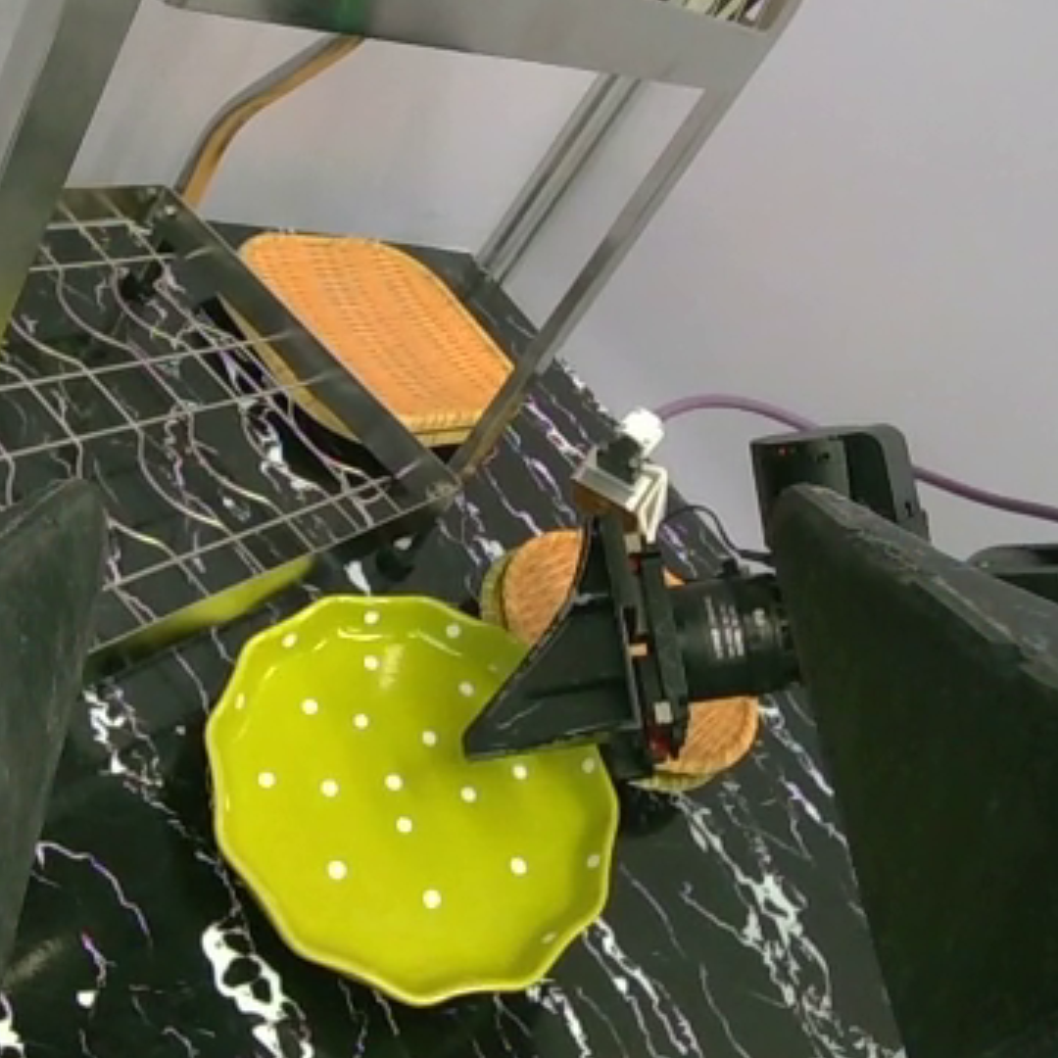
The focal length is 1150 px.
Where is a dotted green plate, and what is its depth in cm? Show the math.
Position in the image: (415, 868)
Opposite edges: (284, 625), (534, 980)
Size in pixels = √((534 − 284)² + (980 − 625)²) = 434 px
Physical size ≈ 18.9 cm
Distance = focal length × physical size ÷ size in pixels = 1150 × 18.9 ÷ 434 = 50.1 cm
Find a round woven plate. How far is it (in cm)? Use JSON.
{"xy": [527, 583], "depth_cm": 69.7}
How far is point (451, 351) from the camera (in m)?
0.870
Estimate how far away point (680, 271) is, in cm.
99.8
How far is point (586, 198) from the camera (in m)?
1.069
